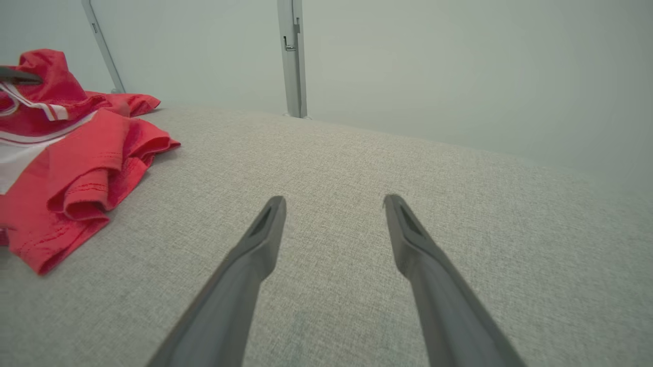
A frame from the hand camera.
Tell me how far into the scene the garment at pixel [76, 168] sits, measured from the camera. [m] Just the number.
0.188
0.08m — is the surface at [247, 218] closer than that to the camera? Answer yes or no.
no
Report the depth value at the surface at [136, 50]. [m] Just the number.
0.939
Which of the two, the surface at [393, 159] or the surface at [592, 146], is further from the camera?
surface at [592, 146]
